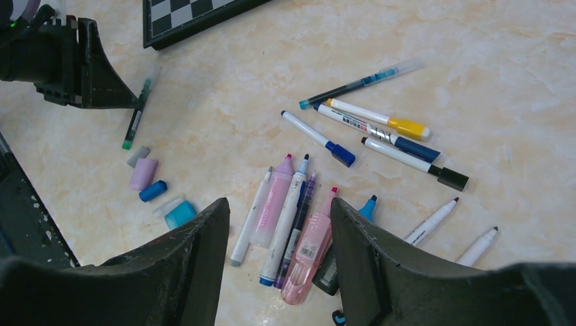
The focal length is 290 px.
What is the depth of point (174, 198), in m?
0.355
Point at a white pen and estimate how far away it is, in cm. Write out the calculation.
Location: (236, 257)
Opposite edges: (233, 265), (272, 168)
Size in the image = sqrt((272 - 233)^2 + (265 - 168)^2) = 105 px
True size ≈ 11.0 cm
Distance from the camera = focal length * true size / size in the image = 290 * 11.0 / 105 = 30.4 cm
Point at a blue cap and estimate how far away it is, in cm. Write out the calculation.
Location: (342, 155)
Opposite edges: (325, 144), (353, 162)
Size in the image = sqrt((353 - 325)^2 + (162 - 144)^2) = 33 px
True size ≈ 3.6 cm
Distance from the camera = focal length * true size / size in the image = 290 * 3.6 / 33 = 31.6 cm
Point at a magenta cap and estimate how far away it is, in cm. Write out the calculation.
Location: (145, 169)
Opposite edges: (138, 190), (148, 159)
Size in the image = sqrt((148 - 138)^2 + (190 - 159)^2) = 33 px
True size ≈ 4.0 cm
Distance from the camera = focal length * true size / size in the image = 290 * 4.0 / 33 = 35.2 cm
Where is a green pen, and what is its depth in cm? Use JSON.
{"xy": [155, 69], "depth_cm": 45.3}
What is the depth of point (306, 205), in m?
0.300
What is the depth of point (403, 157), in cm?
28.8
